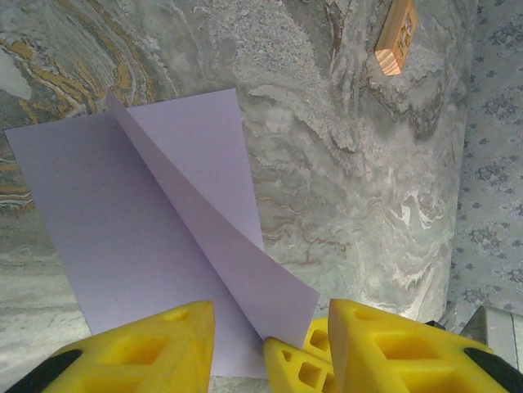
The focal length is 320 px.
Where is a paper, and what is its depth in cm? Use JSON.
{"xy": [135, 264], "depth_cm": 13.4}
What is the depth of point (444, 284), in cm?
52.2
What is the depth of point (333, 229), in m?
0.25
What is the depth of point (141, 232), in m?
0.14
